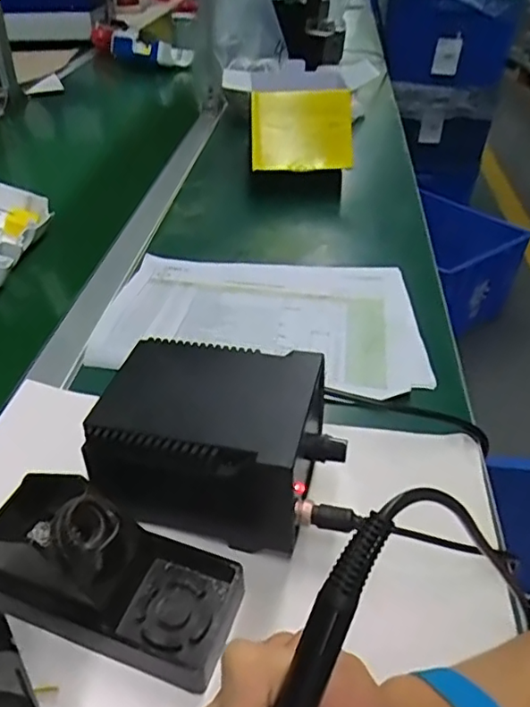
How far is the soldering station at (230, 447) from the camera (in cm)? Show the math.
Edges: (82, 447), (347, 447)
Actual span ~ 18.8 cm
Span in pixels = 347 - 82 = 265 px
Focal length ~ 580 px
Depth = focal length * actual span / span in pixels = 580 * 18.8 / 265 = 41.1 cm
